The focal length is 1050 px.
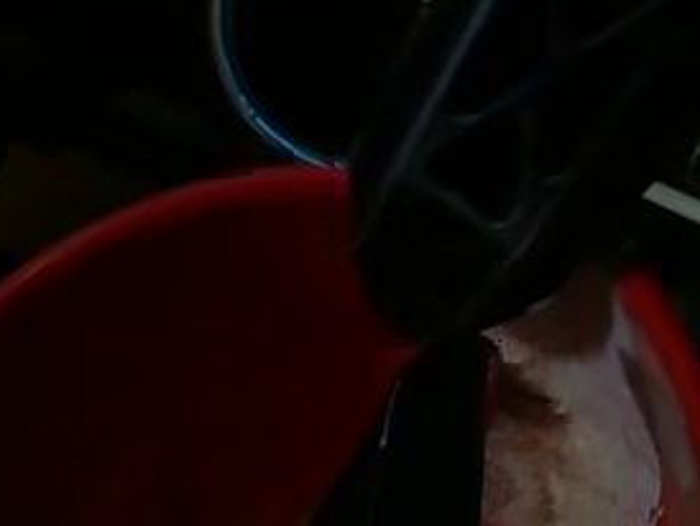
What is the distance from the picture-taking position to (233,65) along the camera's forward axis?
547 millimetres

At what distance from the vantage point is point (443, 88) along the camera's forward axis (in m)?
0.089

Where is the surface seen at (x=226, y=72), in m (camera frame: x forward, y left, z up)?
(0.545, 0.062, 0.098)

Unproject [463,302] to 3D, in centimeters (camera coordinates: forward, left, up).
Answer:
(10.2, -1.1, -0.4)

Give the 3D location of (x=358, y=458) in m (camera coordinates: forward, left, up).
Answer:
(0.085, -0.001, -0.015)

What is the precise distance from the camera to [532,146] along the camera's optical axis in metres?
0.092

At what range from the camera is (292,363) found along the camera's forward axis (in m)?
0.170

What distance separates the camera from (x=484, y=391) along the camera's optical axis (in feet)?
0.310

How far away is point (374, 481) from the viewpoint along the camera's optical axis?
0.268 feet

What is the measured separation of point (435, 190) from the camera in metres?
0.092

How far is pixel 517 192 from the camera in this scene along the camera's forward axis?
0.092m

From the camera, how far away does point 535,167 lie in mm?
92
